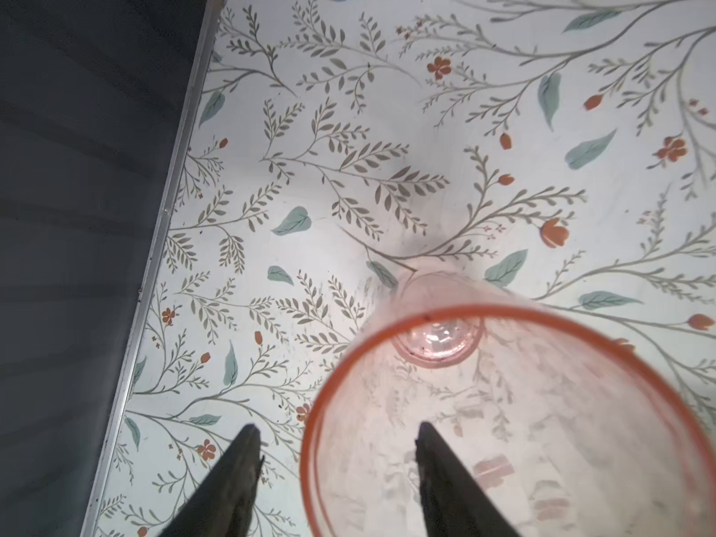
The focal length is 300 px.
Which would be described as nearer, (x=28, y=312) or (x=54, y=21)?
(x=54, y=21)

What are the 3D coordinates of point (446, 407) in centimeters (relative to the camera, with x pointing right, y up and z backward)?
(5.7, -8.5, -20.2)

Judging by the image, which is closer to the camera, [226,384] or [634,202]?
[634,202]

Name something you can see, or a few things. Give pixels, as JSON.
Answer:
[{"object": "pink tumbler", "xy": [556, 419]}]

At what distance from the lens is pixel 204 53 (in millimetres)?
252

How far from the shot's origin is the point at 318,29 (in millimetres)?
229

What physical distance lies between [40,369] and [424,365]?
0.993 ft

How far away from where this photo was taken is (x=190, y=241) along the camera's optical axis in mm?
242

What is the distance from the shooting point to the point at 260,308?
229mm

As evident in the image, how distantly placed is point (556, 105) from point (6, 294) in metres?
0.387

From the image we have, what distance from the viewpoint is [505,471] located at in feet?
0.637

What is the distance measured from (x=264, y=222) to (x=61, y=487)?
30.9cm

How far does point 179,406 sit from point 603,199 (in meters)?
0.332

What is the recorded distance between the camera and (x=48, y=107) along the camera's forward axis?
0.192 metres

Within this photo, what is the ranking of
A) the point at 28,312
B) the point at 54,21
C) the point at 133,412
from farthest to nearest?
the point at 133,412 > the point at 28,312 > the point at 54,21

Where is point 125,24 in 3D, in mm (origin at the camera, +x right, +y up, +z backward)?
(-185, 181, -226)

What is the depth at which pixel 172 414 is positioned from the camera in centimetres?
23.9

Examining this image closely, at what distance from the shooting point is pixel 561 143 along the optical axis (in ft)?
0.650
